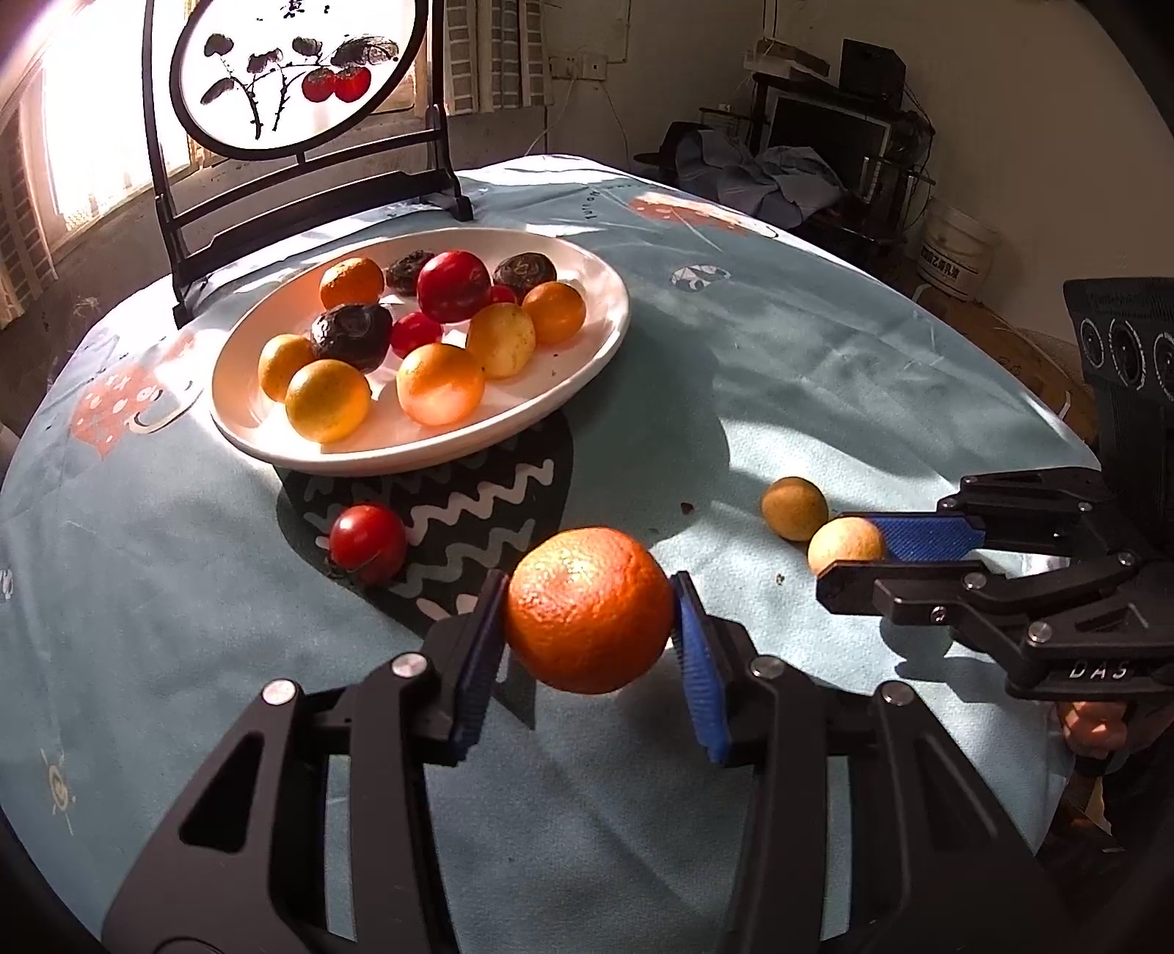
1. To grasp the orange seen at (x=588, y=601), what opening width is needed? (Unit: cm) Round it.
About 4 centimeters.
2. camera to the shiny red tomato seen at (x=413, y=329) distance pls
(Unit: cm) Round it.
About 22 centimeters.
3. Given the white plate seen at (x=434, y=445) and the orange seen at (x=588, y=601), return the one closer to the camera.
The orange.
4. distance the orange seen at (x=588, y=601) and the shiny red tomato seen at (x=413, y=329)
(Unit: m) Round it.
About 0.19 meters.
